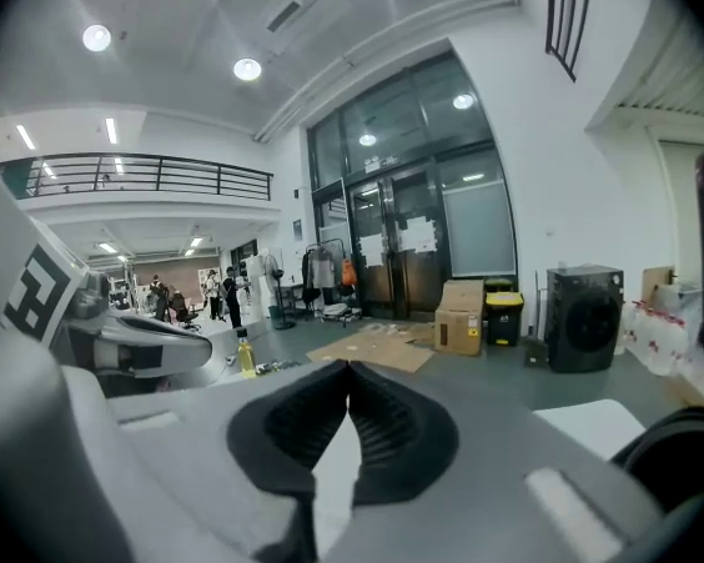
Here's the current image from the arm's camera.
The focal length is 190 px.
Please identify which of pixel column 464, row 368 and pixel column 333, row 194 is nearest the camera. Pixel column 464, row 368
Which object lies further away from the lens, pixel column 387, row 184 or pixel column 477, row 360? Pixel column 387, row 184
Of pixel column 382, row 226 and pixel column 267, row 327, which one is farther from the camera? Pixel column 267, row 327
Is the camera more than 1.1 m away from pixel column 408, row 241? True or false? True
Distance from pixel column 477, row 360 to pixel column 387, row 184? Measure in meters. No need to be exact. 2.7 m
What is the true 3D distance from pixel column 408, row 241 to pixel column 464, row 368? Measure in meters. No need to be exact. 1.9 m
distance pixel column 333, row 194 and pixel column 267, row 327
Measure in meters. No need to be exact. 3.0 m
